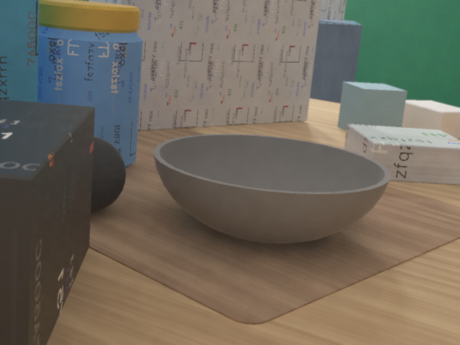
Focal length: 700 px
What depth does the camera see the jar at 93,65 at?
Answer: Approx. 410 mm
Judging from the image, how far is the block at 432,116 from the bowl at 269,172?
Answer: Approx. 312 mm
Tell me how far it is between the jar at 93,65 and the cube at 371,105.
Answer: Approx. 309 mm
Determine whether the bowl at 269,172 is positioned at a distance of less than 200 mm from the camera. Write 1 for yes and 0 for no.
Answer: 0
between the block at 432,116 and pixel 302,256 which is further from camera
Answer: The block at 432,116
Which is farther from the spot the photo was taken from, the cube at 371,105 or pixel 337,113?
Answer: Pixel 337,113
